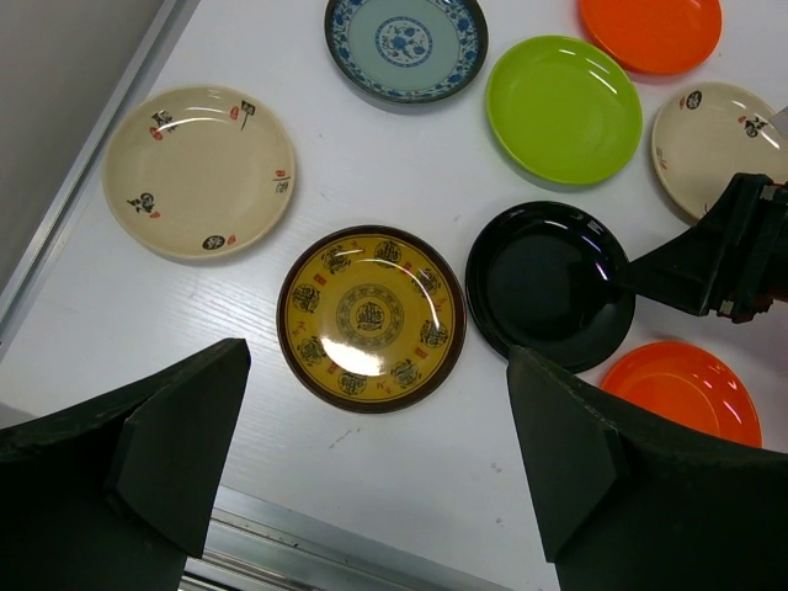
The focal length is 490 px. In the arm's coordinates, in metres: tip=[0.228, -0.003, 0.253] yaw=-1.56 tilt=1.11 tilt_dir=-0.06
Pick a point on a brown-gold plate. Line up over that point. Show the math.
Brown-gold plate: at (372, 318)
Spot straight below the gripper: (345, 386)
Offset right in the picture ≈ 0.021 m
Offset up in the picture ≈ 0.056 m
Picture right, in the arm's axes = (cos(yaw), sin(yaw)) = (cos(-1.56), sin(-1.56)) = (0.011, -1.000)
Picture up, in the arm's axes = (-sin(yaw), cos(yaw)) = (1.000, 0.011)
Move = offset right × picture right + offset up × picture up = 0.021 × (0.011, -1.000) + 0.056 × (1.000, 0.011) = (0.056, -0.020) m
New position = tip + move = (0.228, -0.003) + (0.056, -0.020) = (0.284, -0.023) m
Length of the move = √(0.056² + (-0.020)²) = 0.059 m
Already lined up (within 0.02 m)? 0.059 ≥ 0.02, so no
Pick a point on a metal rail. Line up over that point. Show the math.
Metal rail: at (94, 159)
Spot straight below the gripper: (345, 386)
Offset right in the picture ≈ -0.219 m
Offset up in the picture ≈ 0.188 m
Picture right, in the arm's axes = (cos(yaw), sin(yaw)) = (cos(-1.56), sin(-1.56)) = (0.011, -1.000)
Picture up, in the arm's axes = (-sin(yaw), cos(yaw)) = (1.000, 0.011)
Move = offset right × picture right + offset up × picture up = -0.219 × (0.011, -1.000) + 0.188 × (1.000, 0.011) = (0.186, 0.221) m
New position = tip + move = (0.228, -0.003) + (0.186, 0.221) = (0.414, 0.218) m
Length of the move = √(0.186² + 0.221²) = 0.289 m
Already lined up (within 0.02 m)? 0.289 ≥ 0.02, so no
